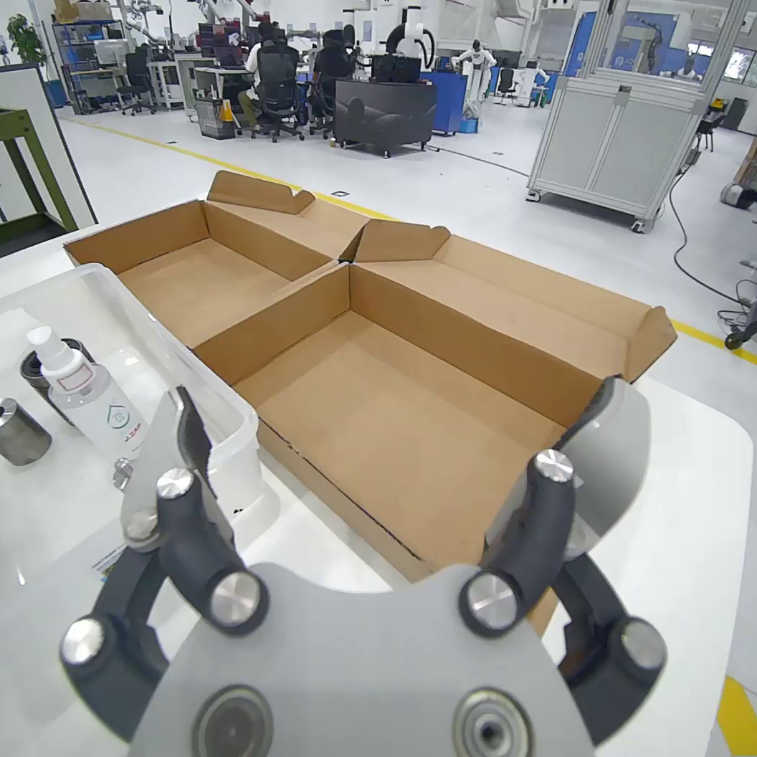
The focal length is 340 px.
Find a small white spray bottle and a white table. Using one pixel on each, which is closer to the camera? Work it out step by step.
Small white spray bottle: pixel (87, 401), depth ≈ 23.8 cm
White table: pixel (692, 457), depth ≈ 32.5 cm
Comparison: 23.8 < 32.5
Closer: small white spray bottle
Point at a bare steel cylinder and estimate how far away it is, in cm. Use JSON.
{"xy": [12, 434], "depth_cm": 27.4}
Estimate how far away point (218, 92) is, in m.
3.68
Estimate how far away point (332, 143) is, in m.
3.79
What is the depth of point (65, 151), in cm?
137.0
